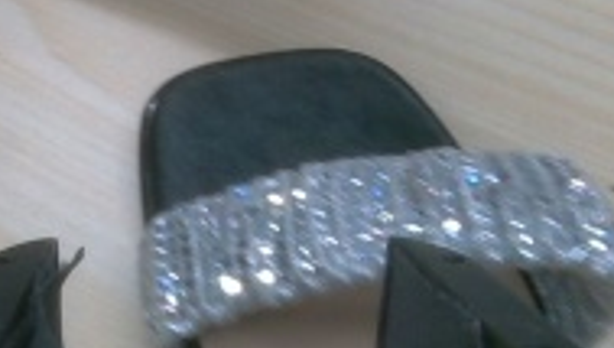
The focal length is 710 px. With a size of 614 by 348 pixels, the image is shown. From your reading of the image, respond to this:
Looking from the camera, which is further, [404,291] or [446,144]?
[446,144]

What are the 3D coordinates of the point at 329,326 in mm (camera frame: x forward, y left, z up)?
(175, -5, -37)

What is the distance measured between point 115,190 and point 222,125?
0.037 m

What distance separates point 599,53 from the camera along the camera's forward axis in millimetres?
217

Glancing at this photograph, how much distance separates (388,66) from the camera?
0.645 feet

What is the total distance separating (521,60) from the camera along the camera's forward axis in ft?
0.701

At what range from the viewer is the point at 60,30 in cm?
20.3

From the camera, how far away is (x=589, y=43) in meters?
0.218

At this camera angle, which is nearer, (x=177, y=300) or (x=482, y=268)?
(x=482, y=268)

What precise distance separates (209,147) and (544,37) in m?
0.103

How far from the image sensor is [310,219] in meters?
0.143

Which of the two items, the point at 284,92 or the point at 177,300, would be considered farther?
the point at 284,92

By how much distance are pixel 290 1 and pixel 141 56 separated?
0.152ft

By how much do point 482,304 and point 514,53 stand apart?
0.461ft

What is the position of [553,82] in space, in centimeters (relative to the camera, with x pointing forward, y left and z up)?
(21.2, -6.5, 2.4)

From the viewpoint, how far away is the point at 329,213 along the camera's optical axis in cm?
14.4

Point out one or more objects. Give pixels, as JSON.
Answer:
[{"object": "sparkly strap", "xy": [378, 235]}]

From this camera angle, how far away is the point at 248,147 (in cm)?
17.2
